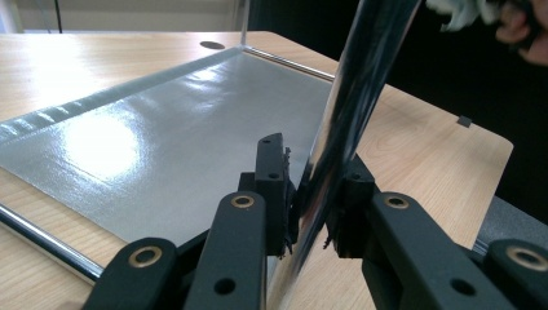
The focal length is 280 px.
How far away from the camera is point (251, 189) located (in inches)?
3.54

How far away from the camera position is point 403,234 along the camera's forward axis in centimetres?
6.2

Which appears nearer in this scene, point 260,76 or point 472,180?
point 472,180

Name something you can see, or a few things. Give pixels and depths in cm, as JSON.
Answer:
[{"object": "chrome corner post", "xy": [336, 136], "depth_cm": 7.2}]

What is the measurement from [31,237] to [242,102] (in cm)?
26.2

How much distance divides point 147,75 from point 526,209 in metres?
1.440

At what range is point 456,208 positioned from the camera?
286mm

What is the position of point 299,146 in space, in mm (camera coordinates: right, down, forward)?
(29, -10, 319)

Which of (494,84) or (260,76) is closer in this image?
(260,76)

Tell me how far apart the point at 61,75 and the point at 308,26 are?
1295mm

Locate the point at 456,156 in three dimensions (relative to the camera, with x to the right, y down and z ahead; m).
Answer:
(0.252, 0.002, 0.383)

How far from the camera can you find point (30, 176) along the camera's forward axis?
20.7 centimetres

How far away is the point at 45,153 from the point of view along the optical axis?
229 millimetres

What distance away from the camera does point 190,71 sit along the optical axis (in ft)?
1.396

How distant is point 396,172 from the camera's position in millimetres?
317

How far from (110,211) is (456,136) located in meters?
0.481

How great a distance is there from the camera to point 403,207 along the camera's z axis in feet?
0.235

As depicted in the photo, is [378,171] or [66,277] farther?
[378,171]
